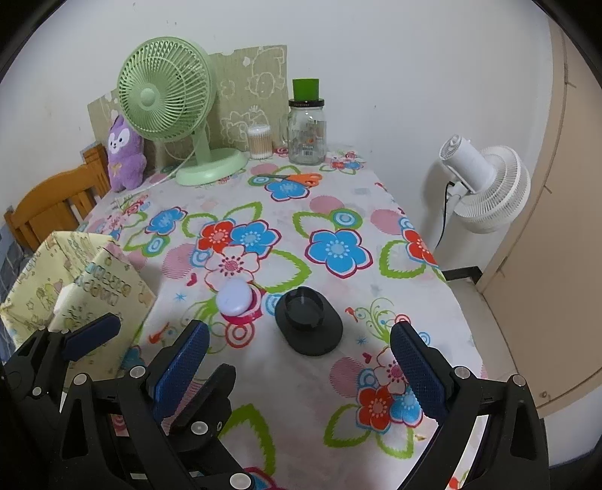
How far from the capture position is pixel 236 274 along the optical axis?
256 mm

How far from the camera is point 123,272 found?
0.178m

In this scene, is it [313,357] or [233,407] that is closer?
[233,407]

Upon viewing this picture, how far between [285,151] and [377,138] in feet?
0.861

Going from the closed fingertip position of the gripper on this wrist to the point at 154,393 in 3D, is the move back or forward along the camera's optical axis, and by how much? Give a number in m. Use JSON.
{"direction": "back", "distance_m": 0.070}

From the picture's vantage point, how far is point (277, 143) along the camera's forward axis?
549 millimetres

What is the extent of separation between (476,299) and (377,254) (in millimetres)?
1191

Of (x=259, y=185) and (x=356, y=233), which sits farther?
(x=259, y=185)

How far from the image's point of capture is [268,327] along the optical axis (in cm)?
20.9

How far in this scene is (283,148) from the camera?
1.807 ft

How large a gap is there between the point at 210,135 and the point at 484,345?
1.423 metres

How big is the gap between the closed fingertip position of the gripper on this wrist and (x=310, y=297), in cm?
8.1

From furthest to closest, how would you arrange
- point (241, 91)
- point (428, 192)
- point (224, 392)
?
point (428, 192)
point (241, 91)
point (224, 392)

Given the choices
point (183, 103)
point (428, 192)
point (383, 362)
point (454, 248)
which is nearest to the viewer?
point (383, 362)

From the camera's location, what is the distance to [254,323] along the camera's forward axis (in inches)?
8.36

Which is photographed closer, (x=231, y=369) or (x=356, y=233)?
(x=231, y=369)

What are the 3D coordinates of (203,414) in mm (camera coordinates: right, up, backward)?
(-40, -65, -75)

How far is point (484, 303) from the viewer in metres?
0.985

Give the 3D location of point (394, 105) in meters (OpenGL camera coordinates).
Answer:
(0.257, 0.411, -0.486)

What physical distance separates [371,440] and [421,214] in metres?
0.796

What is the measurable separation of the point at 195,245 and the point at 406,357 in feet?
0.942

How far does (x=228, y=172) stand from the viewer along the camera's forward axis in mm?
446

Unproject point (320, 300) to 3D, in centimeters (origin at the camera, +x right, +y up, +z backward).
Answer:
(2.0, -3.8, -20.6)

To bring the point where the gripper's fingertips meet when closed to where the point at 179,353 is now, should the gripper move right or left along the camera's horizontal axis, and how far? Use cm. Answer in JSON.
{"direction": "left", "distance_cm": 5.1}

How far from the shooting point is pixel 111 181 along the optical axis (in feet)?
1.451

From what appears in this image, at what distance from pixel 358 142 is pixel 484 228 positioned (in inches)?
16.39

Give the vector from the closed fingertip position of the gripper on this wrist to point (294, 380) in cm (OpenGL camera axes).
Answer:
(-0.5, -6.5, -4.4)
